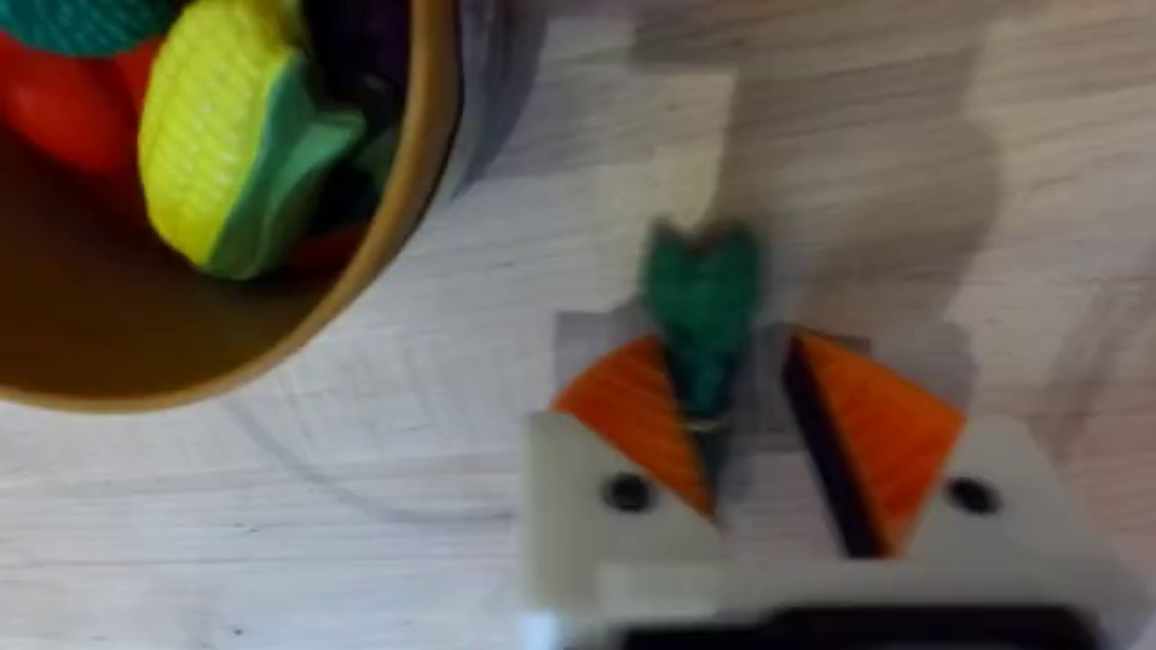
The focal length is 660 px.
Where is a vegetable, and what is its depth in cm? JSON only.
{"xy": [701, 316], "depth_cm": 19.1}
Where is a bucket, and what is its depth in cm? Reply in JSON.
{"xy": [407, 215], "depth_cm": 10.8}
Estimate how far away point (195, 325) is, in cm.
14.4
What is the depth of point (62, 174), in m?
0.162
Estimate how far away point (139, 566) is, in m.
0.266
